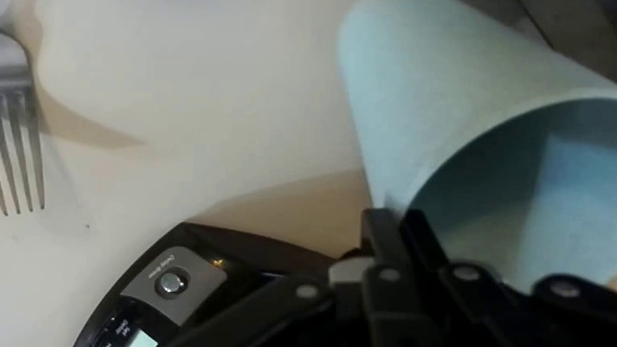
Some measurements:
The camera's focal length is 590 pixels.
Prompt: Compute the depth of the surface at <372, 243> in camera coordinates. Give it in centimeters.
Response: 15.1

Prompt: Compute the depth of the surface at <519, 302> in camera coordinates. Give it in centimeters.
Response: 12.1

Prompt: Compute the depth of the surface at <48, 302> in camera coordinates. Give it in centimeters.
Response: 29.7

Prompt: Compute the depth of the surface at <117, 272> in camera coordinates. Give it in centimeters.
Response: 30.8

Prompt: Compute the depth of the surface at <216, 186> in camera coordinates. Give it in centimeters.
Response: 31.1

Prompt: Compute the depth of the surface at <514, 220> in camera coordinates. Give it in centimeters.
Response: 22.7

